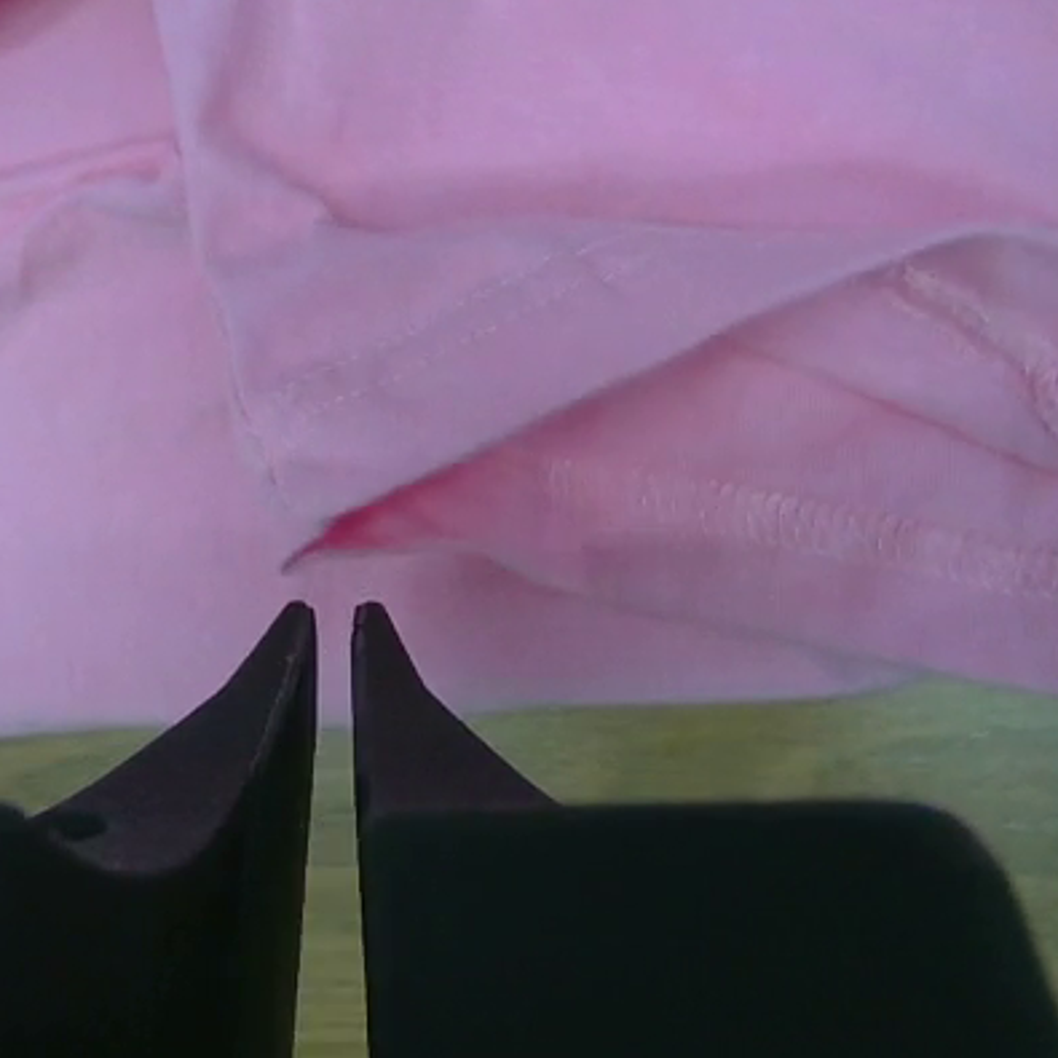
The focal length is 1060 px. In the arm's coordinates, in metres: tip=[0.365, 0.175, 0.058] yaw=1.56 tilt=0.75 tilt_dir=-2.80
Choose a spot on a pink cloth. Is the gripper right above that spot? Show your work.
Pink cloth: pixel (697, 237)
Where the gripper would land: (408, 564)
Offset right in the image ≈ 0.046 m
Offset up in the image ≈ 0.055 m
Image right, in the arm's axes = (cos(yaw), sin(yaw)) = (cos(1.56), sin(1.56)) = (0.011, 1.000)
Image up, in the arm's axes = (-sin(yaw), cos(yaw)) = (-1.000, 0.011)
Move = offset right * image right + offset up * image up = 0.046 * (0.011, 1.000) + 0.055 * (-1.000, 0.011) = (-0.054, 0.047) m
Goal = tip + move = (0.365, 0.175) + (-0.054, 0.047) = (0.311, 0.222) m
Length of the move = sqrt((-0.054)^2 + 0.047^2) = 0.072 m
Lined up (within 0.02 m)? 0.072 >= 0.02, so no
